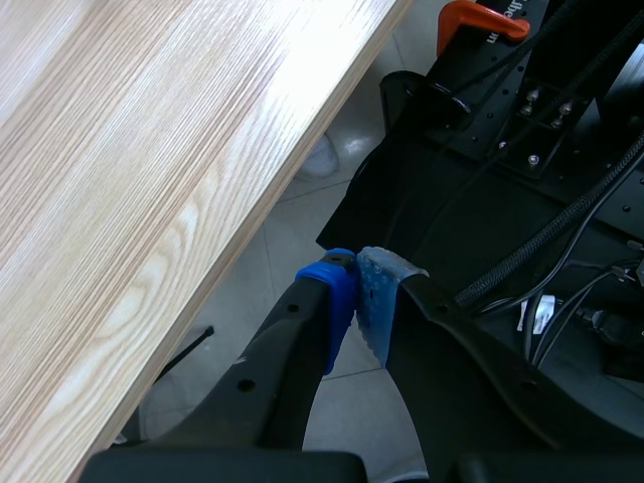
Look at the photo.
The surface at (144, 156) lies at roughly twenty-three centimetres from the camera.
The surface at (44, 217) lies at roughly twenty-four centimetres from the camera.
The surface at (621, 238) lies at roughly thirty-five centimetres from the camera.
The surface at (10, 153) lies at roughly twenty-six centimetres from the camera.
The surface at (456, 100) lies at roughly forty centimetres from the camera.
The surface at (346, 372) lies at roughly eighty-eight centimetres from the camera.
